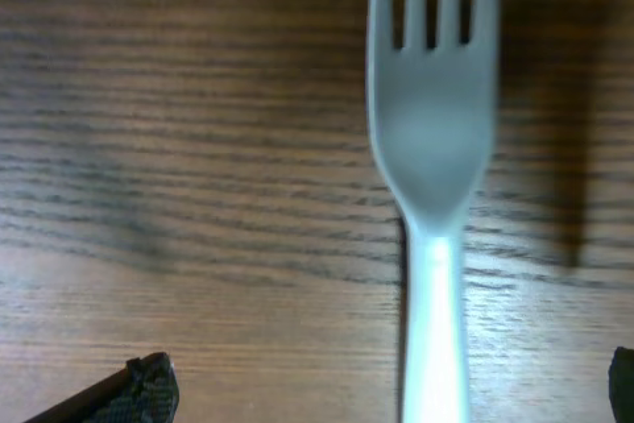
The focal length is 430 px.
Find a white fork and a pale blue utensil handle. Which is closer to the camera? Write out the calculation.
White fork: at (430, 83), depth ≈ 8.1 cm
Pale blue utensil handle: at (435, 397), depth ≈ 12.0 cm
Compare the depths: 8.1 < 12.0
Answer: white fork
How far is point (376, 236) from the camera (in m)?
0.103
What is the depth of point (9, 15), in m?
0.081
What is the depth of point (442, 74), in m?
0.080
